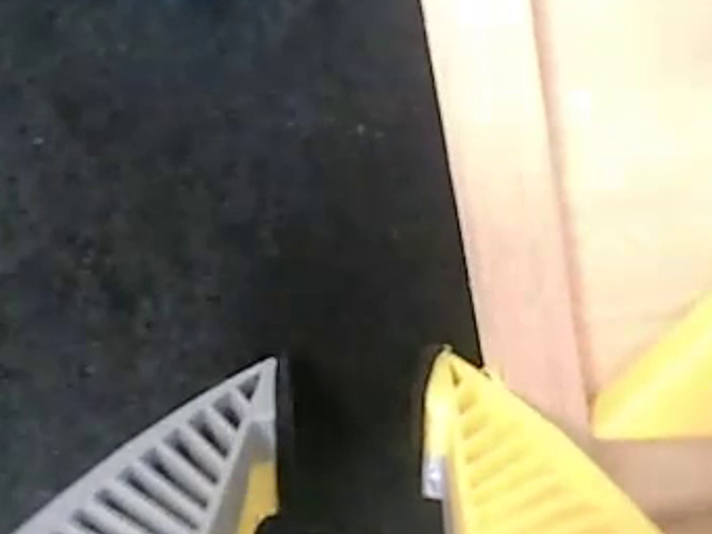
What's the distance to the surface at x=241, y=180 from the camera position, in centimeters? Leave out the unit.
11.2
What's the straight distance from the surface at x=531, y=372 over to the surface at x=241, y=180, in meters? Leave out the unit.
0.042
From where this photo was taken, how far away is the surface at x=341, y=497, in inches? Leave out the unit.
4.9
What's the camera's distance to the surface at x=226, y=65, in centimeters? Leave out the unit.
10.8
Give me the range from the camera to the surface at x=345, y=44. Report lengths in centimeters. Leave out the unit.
10.8
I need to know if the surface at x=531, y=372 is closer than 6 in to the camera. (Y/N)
Y
